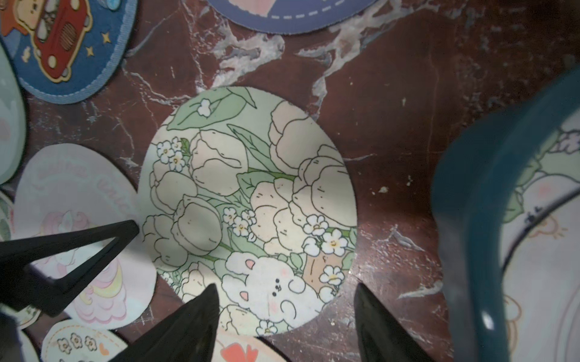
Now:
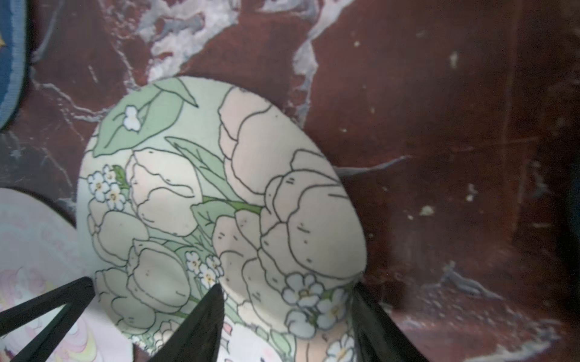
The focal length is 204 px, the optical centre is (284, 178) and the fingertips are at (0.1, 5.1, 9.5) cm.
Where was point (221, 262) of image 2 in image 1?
[256, 214]
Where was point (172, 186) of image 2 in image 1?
[225, 159]
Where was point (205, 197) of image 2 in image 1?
[250, 168]
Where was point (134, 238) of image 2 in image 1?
[185, 194]
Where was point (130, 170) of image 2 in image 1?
[194, 143]
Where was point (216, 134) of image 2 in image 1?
[267, 128]
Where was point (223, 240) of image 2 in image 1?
[261, 198]
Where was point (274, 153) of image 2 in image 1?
[307, 145]
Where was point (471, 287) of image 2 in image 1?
[406, 242]
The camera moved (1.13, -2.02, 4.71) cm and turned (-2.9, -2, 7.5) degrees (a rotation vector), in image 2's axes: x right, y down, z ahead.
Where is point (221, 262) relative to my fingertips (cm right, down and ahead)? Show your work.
In image 1: (256, 214)
Lens distortion: small
Without the rotation = (256, 214) rotated by (2.9, 2, -7.5) degrees = (268, 206)
Parallax in y = 206 - 262 = -56 px
Pixels from centre = 206 - 178 = 28 px
Depth = (focal length * move down - pixels from centre * move ahead) / parallax = (204 * (-2.02) - 28 * 4.71) / (-56) = (-412.08 - 131.88) / (-56) = -543.96 / (-56) = 9.7 cm
Right of the camera: about -3.0 cm
Down from the camera: about 3.7 cm
Offset = (right, down, depth) - fingertips = (-3.0, 3.7, 9.7) - (0.1, 5.1, 9.5) = (-3.1, -1.4, 0.2) cm
Between the fingers? maybe
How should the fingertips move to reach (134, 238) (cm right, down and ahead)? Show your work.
In image 1: (185, 194)
Lens distortion: small
Without the rotation = (185, 194) rotated by (2.9, 2, -7.5) degrees = (196, 196)
Parallax in x = 196 - 134 = 62 px
Pixels from centre = 196 - 284 = -88 px
Depth = (focal length * move right - pixels from centre * move ahead) / parallax = (204 * 1.13 - (-88) * 4.71) / 62 = (230.52 - (-414.48)) / 62 = 645 / 62 = 10.4 cm
Right of the camera: about -7.7 cm
Down from the camera: about 2.9 cm
Offset = (right, down, depth) - fingertips = (-7.7, 2.9, 10.4) - (0.1, 5.1, 9.5) = (-7.8, -2.2, 0.9) cm
Between the fingers? no
